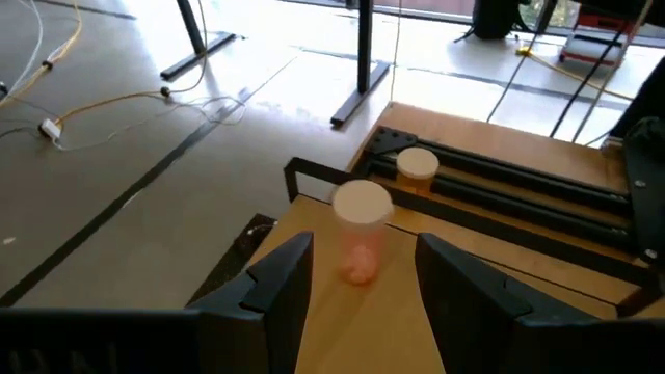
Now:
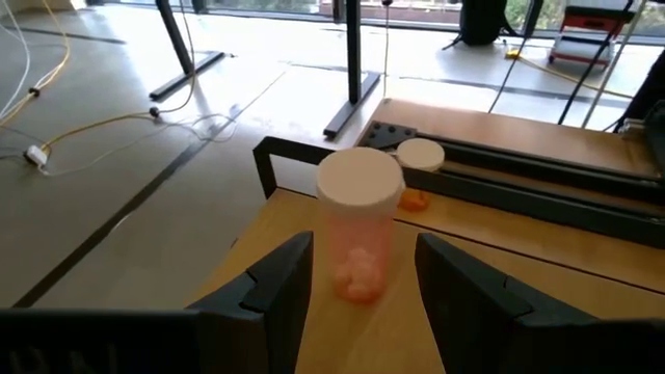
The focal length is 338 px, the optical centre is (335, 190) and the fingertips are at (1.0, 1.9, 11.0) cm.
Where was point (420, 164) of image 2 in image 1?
[416, 172]
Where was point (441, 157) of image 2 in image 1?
[435, 167]
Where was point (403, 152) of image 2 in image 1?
[403, 160]
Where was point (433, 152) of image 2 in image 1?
[429, 162]
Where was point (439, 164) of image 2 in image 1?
[433, 173]
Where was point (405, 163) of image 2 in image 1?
[404, 170]
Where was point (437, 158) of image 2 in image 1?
[432, 168]
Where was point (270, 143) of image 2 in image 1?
[297, 164]
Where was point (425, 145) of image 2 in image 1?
[422, 156]
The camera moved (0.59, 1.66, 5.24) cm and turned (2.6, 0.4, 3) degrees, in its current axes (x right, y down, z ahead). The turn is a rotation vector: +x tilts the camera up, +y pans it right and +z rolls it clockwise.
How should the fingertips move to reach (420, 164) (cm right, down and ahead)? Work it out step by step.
Same point in image 1: (416, 172)
Lens distortion: small
With the camera's turn undone = (416, 172) rotated by (-2.6, -0.4, -3) degrees = (413, 183)
Parallax in y = 183 - 164 = 19 px
Pixels from centre = 183 - 190 = -7 px
Depth = (focal length * move down - pixels from centre * move ahead) / parallax = (338 * 1.66 - (-7) * 5.24) / 19 = (561.08 - (-36.68)) / 19 = 597.76 / 19 = 31.5 cm
Right of the camera = (x - centre x) * depth / focal length = (420 - 335) * 31.5 / 338 = 7.9 cm
Down from the camera = (y - centre y) * depth / focal length = (164 - 190) * 31.5 / 338 = -2.4 cm
From the fingertips = (right, down, depth) - fingertips = (7.9, -2.4, 31.5) - (1.0, 1.9, 11.0) = (6.9, -4.3, 20.5) cm
Would the fingertips close on that exact spot? no
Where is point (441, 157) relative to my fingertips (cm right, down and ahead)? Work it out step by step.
Same point in image 1: (435, 167)
Lens distortion: small
With the camera's turn undone = (435, 167) rotated by (-2.6, -0.4, -3) degrees = (431, 177)
Parallax in y = 177 - 157 = 20 px
Pixels from centre = 177 - 190 = -13 px
Depth = (focal length * move down - pixels from centre * move ahead) / parallax = (338 * 1.66 - (-13) * 5.24) / 20 = (561.08 - (-68.12)) / 20 = 629.2 / 20 = 31.5 cm
Right of the camera = (x - centre x) * depth / focal length = (441 - 335) * 31.5 / 338 = 9.9 cm
Down from the camera = (y - centre y) * depth / focal length = (157 - 190) * 31.5 / 338 = -3.1 cm
From the fingertips = (right, down, depth) - fingertips = (9.9, -3.1, 31.5) - (1.0, 1.9, 11.0) = (8.9, -5.0, 20.5) cm
Would the fingertips close on that exact spot? no
